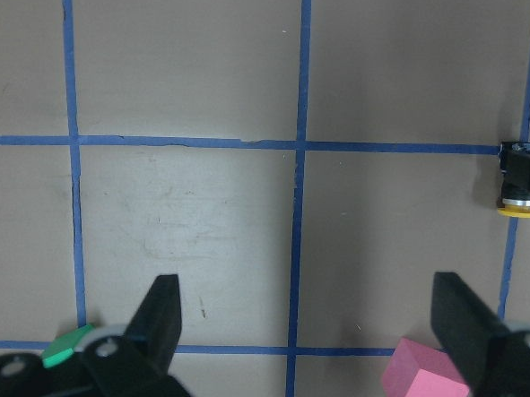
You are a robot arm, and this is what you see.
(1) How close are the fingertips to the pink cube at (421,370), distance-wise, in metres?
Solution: around 0.339 m
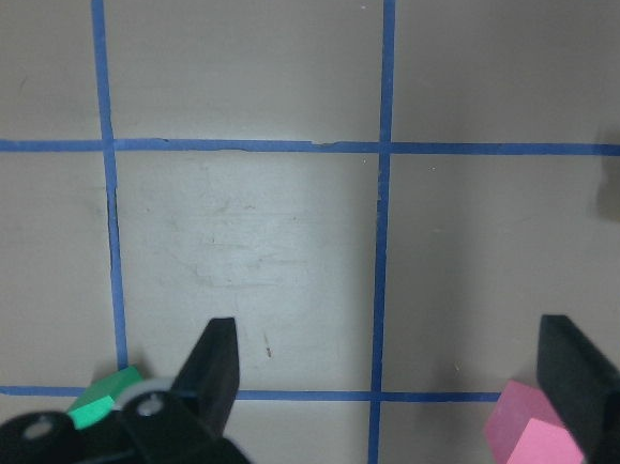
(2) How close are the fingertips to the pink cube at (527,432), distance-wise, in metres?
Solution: around 0.333 m
